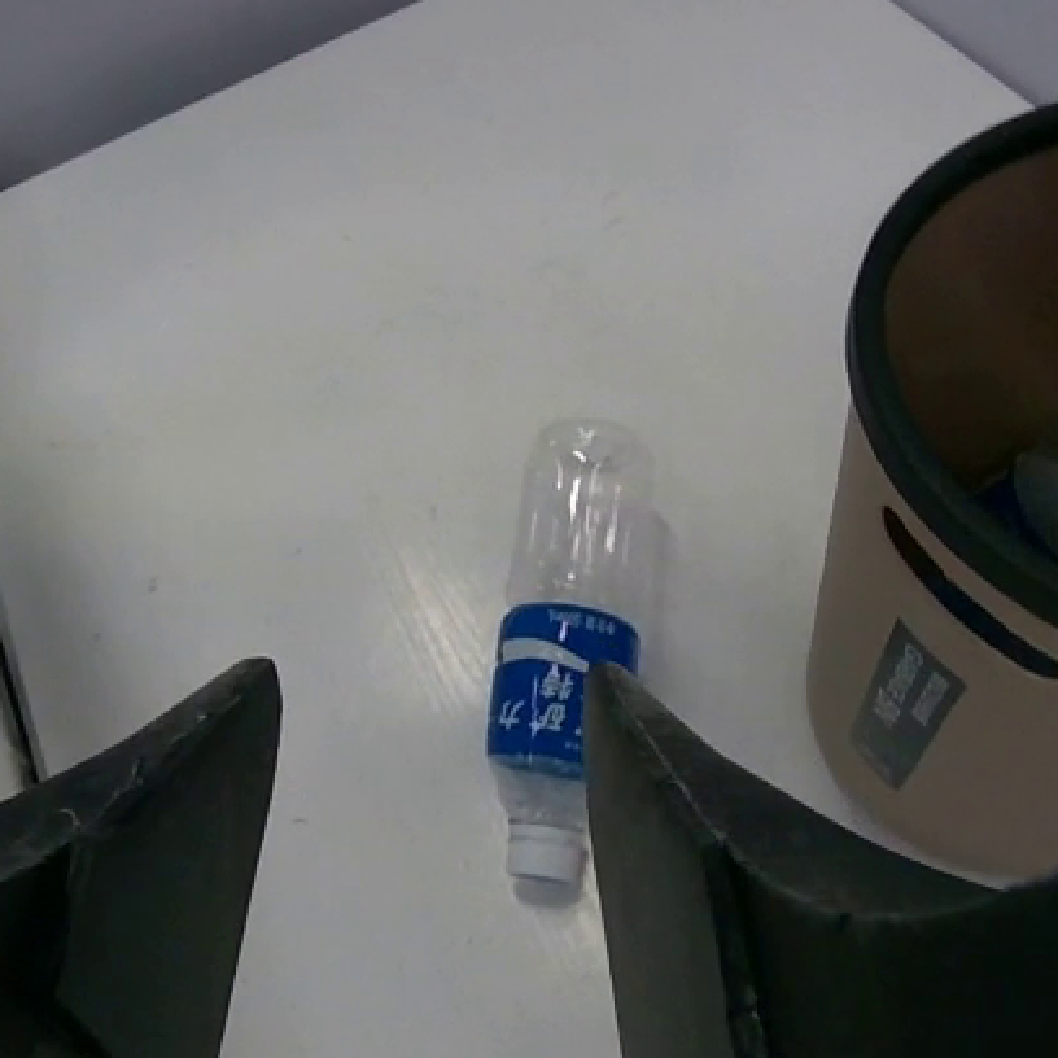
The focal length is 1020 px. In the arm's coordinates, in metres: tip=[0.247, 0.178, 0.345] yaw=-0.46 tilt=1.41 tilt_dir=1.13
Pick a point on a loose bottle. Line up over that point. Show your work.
Loose bottle: pixel (569, 639)
Where the gripper would land: (559, 995)
Error right in the image ≈ 0.013 m
Error up in the image ≈ 0.135 m
Image right, in the arm's axes = (cos(yaw), sin(yaw)) = (cos(-0.46), sin(-0.46)) = (0.896, -0.444)
Image up, in the arm's axes = (-sin(yaw), cos(yaw)) = (0.444, 0.896)
Move = error right * image right + error up * image up = 0.013 * (0.896, -0.444) + 0.135 * (0.444, 0.896) = (0.072, 0.115) m
New position = tip + move = (0.247, 0.178) + (0.072, 0.115) = (0.319, 0.293) m
Length of the move = sqrt(0.072^2 + 0.115^2) = 0.136 m
Lined up to begin with (within 0.02 m)? 0.136 >= 0.02, so no
